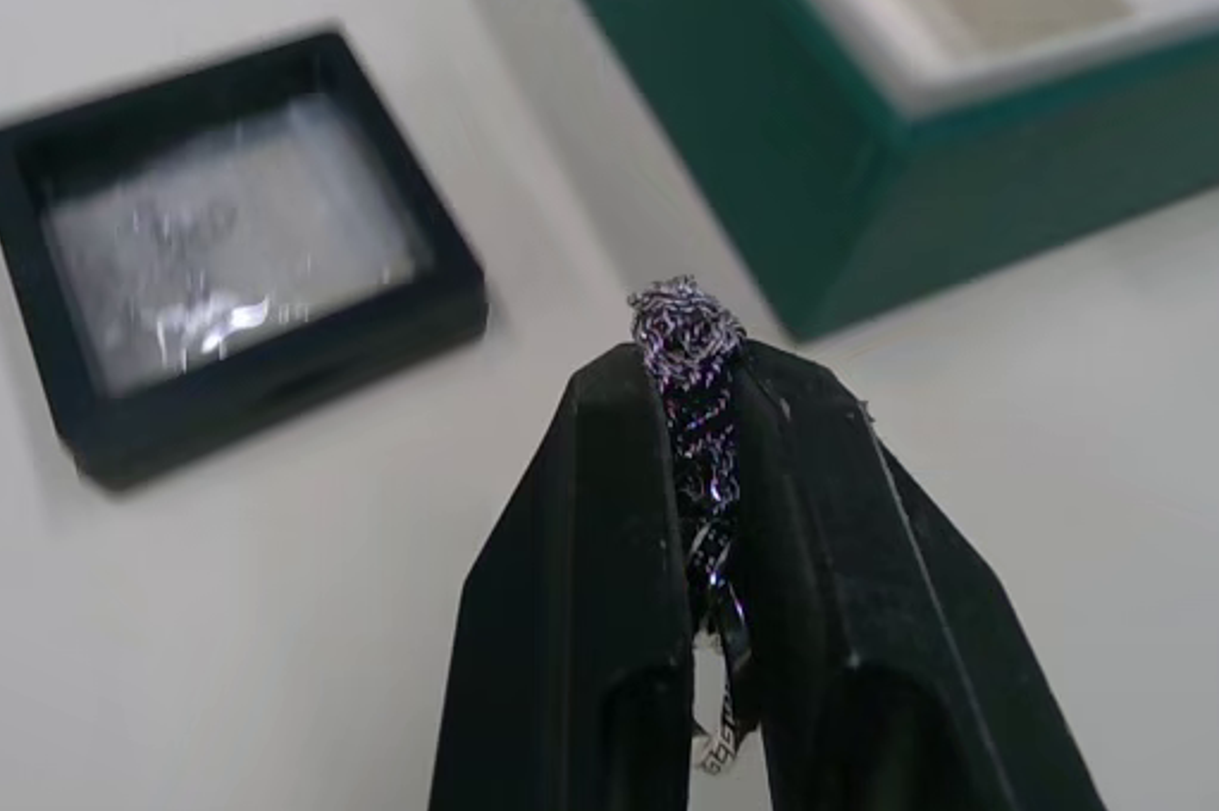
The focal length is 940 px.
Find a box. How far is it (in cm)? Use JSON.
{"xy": [232, 246], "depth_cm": 16.9}
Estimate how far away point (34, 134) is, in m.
0.165
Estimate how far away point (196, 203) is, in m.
0.173
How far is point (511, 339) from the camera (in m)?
0.173
